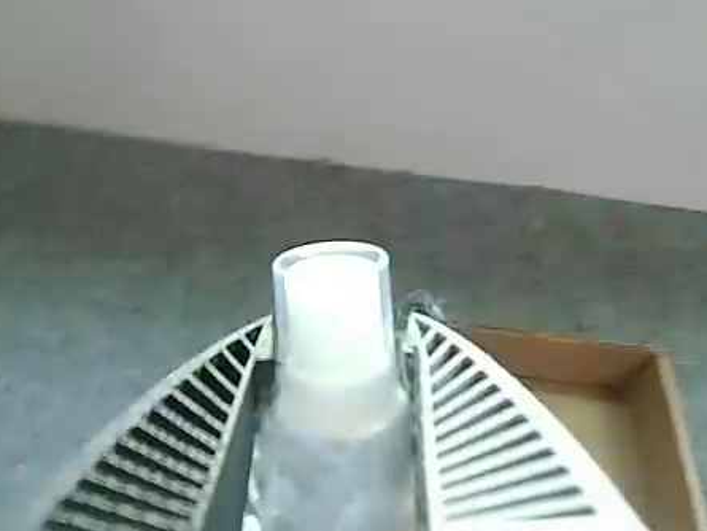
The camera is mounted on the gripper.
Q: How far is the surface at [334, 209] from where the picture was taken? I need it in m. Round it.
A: About 0.51 m.
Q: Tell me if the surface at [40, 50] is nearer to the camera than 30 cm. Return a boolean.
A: False
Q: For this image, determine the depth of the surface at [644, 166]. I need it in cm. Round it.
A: About 52 cm.
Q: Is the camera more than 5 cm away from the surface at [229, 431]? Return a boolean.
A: True
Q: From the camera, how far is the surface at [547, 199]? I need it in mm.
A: About 538 mm.
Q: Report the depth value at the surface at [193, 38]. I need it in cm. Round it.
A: About 47 cm.
